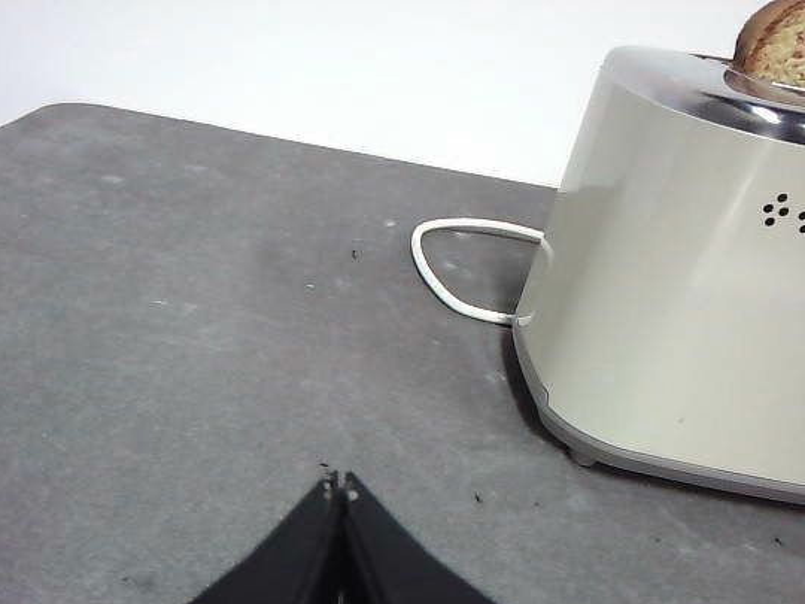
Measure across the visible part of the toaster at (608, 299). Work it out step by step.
Physical size ≈ 20.2 cm
Edges: (608, 54), (608, 464)
Apparent size = 464 - 54 = 410 px
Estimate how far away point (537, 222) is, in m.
0.650
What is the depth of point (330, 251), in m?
0.524
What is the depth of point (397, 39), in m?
0.701
